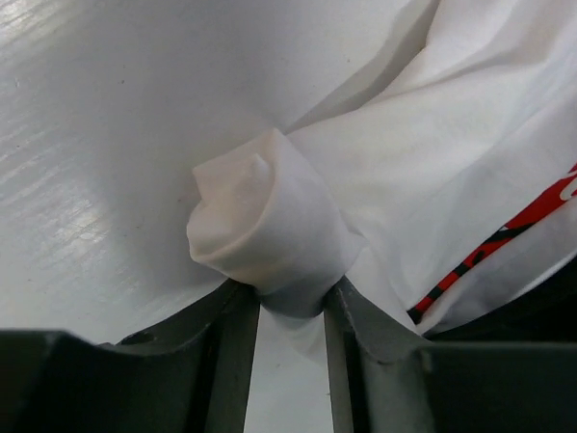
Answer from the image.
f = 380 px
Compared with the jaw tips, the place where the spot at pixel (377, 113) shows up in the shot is higher.
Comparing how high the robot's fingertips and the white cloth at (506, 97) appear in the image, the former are lower.
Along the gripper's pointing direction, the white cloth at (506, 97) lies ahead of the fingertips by 4.7 cm.
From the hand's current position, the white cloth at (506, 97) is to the right.
